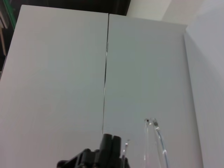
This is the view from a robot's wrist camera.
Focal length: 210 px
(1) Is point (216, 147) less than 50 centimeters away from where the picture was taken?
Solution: no
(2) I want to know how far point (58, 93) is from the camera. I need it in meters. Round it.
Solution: 0.82 meters
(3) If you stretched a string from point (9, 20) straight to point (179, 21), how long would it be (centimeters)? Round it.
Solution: 288 centimeters
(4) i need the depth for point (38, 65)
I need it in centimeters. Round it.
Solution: 85 centimeters
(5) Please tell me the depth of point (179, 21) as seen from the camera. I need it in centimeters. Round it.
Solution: 142 centimeters
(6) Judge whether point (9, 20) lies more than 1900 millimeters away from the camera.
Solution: yes
